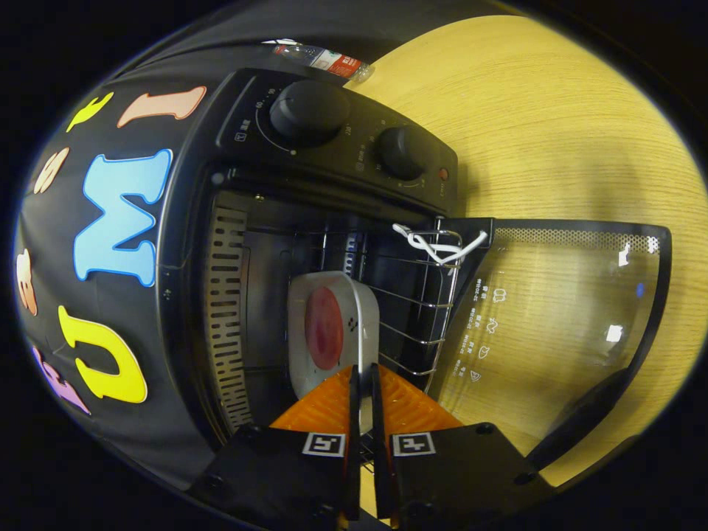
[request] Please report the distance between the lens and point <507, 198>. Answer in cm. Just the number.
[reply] 13.6
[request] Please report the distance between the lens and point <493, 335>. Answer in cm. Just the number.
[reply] 13.0
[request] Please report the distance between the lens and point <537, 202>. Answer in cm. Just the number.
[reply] 11.7
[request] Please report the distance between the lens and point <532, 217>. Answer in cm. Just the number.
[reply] 12.0
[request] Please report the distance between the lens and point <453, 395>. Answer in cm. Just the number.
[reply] 14.0
